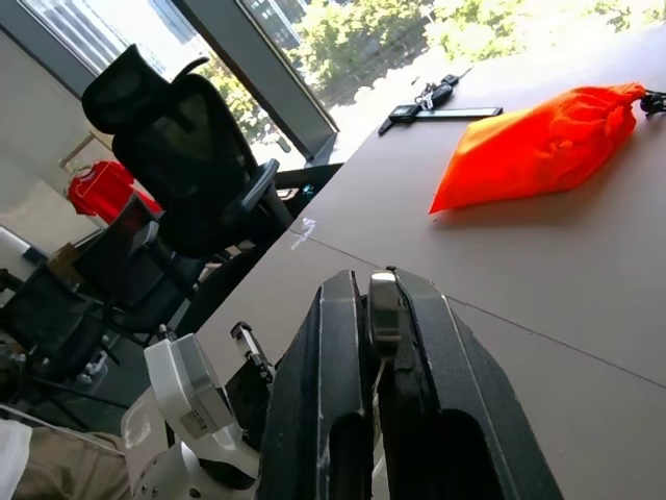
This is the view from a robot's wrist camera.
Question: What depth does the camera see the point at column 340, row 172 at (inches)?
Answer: ~29.1 in.

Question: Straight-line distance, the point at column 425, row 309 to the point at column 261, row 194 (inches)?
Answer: ~38.2 in.

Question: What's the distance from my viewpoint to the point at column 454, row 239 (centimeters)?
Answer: ~43.7 cm.

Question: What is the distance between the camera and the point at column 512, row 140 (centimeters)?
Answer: ~39.5 cm.

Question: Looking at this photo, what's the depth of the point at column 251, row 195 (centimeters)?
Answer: ~98.7 cm.

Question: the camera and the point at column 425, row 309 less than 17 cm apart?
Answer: Yes.

